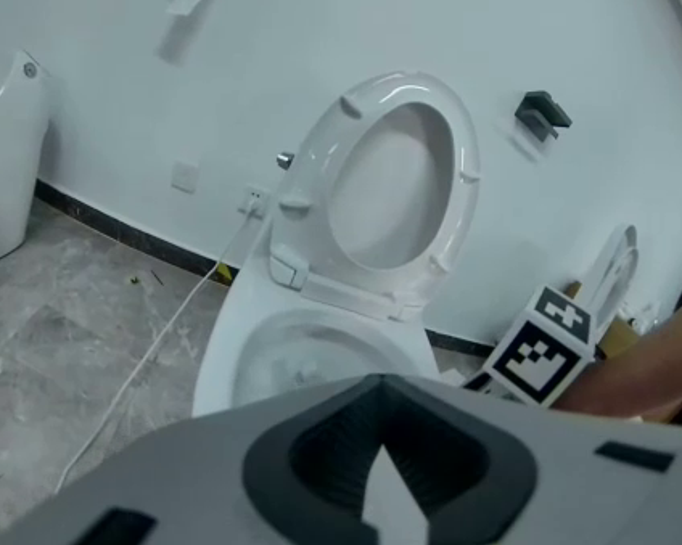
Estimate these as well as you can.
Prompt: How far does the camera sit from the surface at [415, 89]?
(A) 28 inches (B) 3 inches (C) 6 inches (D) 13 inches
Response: D

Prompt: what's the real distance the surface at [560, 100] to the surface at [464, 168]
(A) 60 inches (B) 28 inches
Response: B

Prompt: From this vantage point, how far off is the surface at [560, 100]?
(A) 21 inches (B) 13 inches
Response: A

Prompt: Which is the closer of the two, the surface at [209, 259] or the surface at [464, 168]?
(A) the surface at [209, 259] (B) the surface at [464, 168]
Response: B

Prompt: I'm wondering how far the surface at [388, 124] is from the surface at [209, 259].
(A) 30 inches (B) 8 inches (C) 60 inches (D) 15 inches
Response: A

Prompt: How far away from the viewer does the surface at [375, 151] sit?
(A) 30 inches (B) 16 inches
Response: B

